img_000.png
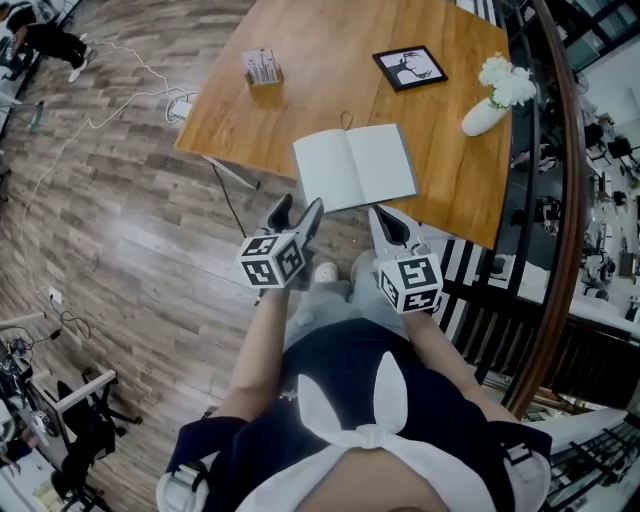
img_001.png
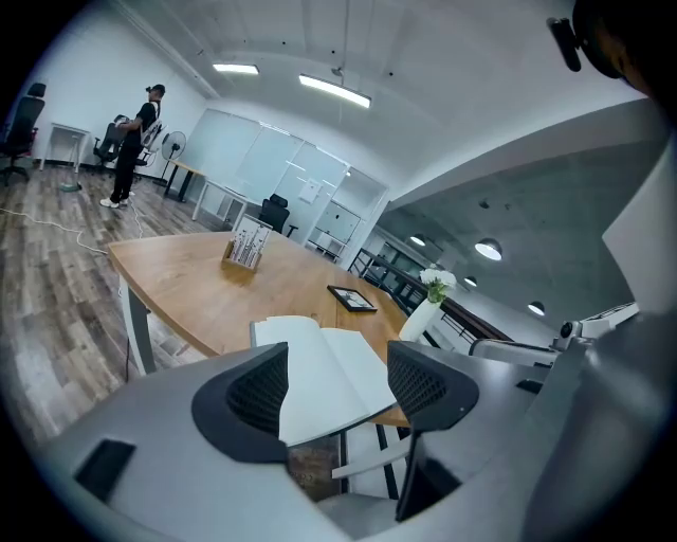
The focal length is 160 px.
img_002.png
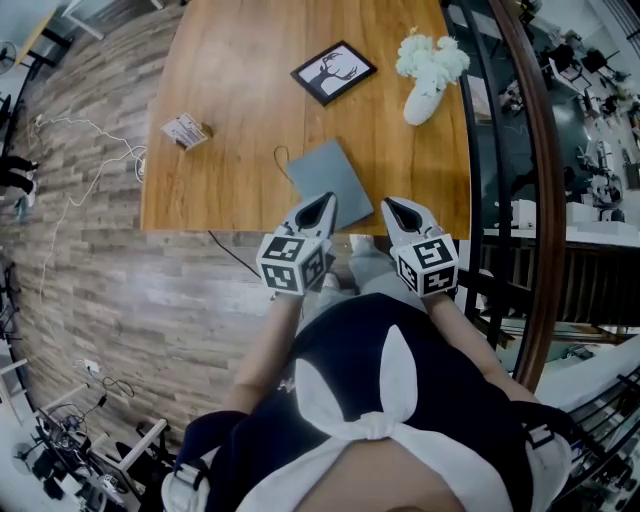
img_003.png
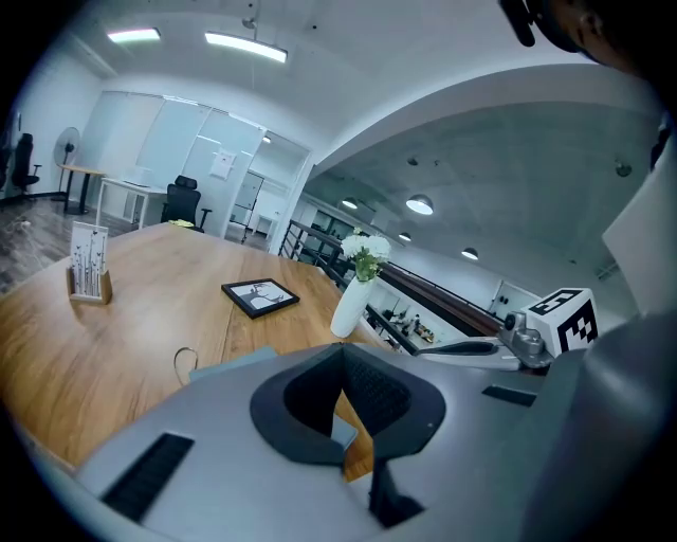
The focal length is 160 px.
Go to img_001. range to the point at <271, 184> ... 3.1 metres.
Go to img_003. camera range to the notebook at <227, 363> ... 0.2 metres.
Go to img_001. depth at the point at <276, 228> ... 2.7 metres.
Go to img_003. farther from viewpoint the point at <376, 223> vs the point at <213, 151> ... The point at <376, 223>.
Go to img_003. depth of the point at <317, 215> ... 5.4 metres.
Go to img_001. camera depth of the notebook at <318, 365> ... 0.2 metres.
